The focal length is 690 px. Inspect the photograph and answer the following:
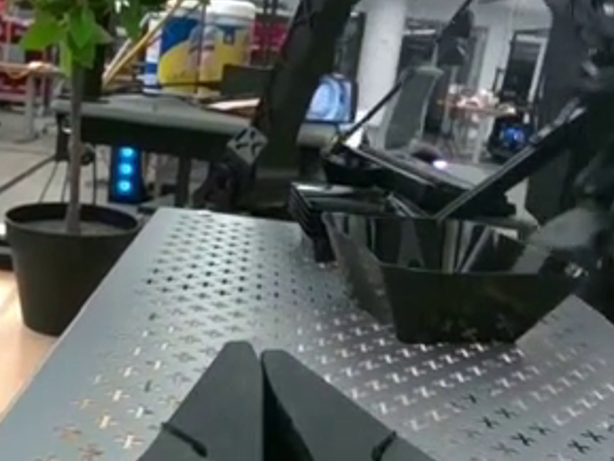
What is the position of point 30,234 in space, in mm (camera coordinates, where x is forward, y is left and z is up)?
(588, 248, -3)

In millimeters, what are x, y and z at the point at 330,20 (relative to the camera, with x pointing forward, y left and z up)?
(650, -19, 193)

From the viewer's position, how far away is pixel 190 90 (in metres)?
1.49

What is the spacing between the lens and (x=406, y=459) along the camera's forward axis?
71 millimetres

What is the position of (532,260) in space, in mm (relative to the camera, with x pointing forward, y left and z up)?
(295, -90, -12)

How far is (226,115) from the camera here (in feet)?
4.29

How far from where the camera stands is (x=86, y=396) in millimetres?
187

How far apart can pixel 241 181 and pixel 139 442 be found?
53.3 cm

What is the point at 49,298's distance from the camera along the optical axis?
0.60 m

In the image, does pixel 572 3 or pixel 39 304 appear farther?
pixel 39 304

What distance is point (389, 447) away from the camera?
73 mm

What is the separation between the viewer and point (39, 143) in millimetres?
4513

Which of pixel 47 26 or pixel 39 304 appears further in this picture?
pixel 39 304

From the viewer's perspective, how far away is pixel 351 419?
80 millimetres

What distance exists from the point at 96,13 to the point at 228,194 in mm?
247

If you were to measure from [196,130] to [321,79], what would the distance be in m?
0.54

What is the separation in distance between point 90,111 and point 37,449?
108.2 cm

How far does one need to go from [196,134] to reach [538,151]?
589 millimetres

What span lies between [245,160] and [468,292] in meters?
0.46

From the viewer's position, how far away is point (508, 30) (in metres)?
3.59
